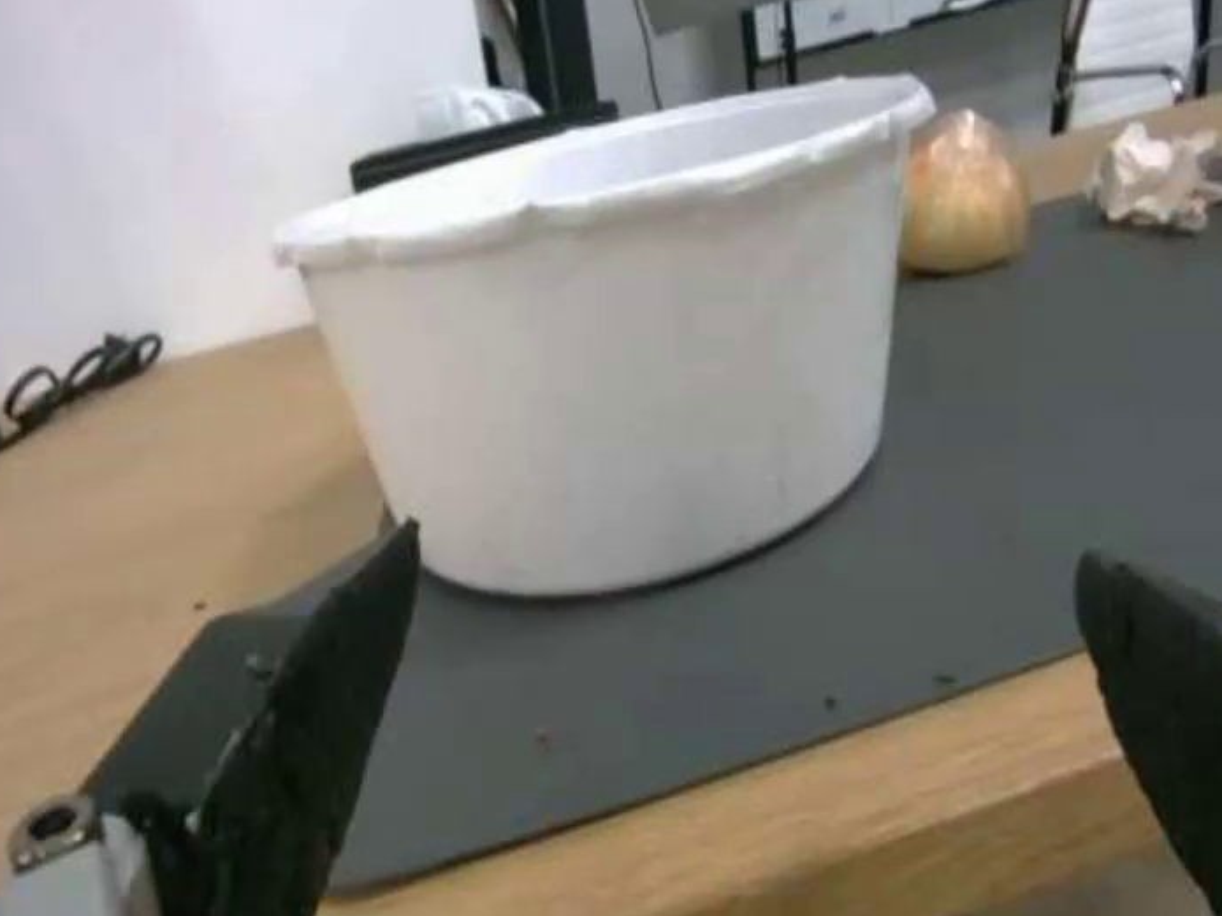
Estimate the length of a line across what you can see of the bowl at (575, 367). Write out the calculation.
Real span ≈ 17.0 cm
Edges: (361, 427), (895, 280)
Span in pixels = sqrt((895 - 361)^2 + (427 - 280)^2) = 554 px
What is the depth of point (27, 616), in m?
0.336
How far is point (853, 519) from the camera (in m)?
0.274
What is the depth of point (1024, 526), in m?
0.255
